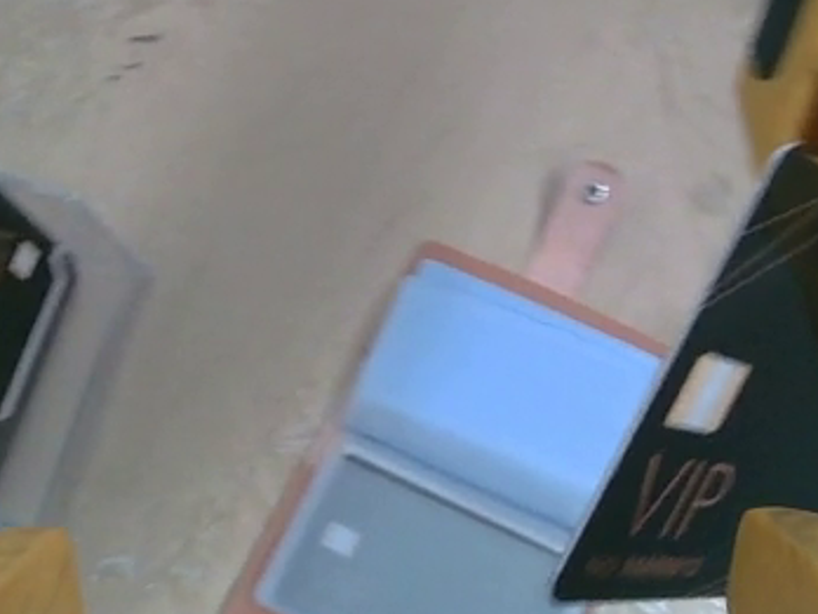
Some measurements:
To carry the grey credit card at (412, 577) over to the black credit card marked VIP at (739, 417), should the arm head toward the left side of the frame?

no

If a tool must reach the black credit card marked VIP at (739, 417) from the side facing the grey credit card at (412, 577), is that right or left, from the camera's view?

left

